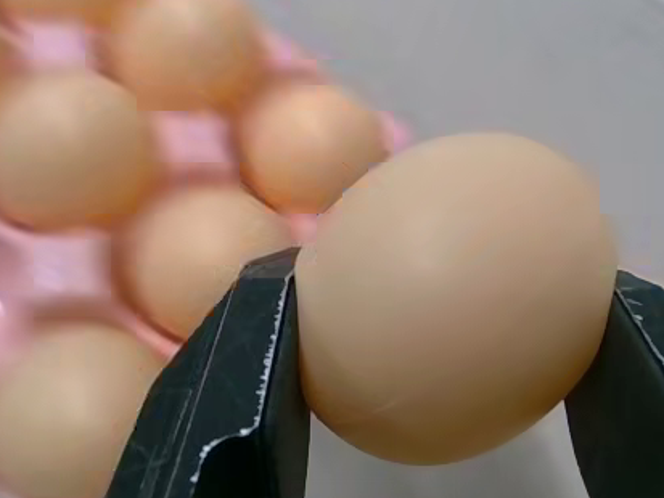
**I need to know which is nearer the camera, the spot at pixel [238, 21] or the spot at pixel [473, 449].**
The spot at pixel [473, 449].

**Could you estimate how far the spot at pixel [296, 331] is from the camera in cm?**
7.8 cm.

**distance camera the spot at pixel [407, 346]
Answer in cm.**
7.0 cm.

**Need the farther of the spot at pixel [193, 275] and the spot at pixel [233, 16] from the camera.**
The spot at pixel [233, 16].

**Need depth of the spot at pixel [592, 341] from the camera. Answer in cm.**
7.5 cm.

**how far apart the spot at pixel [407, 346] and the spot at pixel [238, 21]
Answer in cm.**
12.9 cm.

